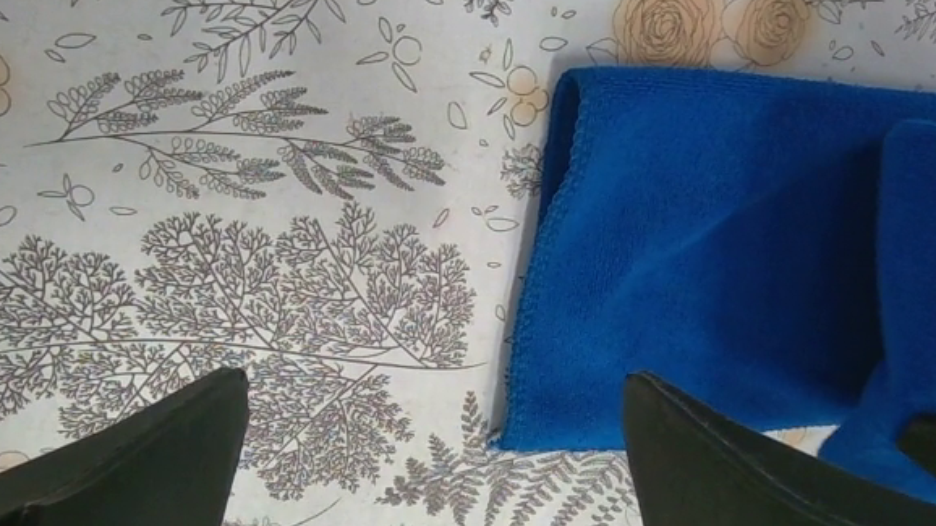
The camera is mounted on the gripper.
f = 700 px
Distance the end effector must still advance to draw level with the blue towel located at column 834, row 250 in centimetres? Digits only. 10.4
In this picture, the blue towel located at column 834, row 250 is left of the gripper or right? right
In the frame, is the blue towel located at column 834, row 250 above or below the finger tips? above
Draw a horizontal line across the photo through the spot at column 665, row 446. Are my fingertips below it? no
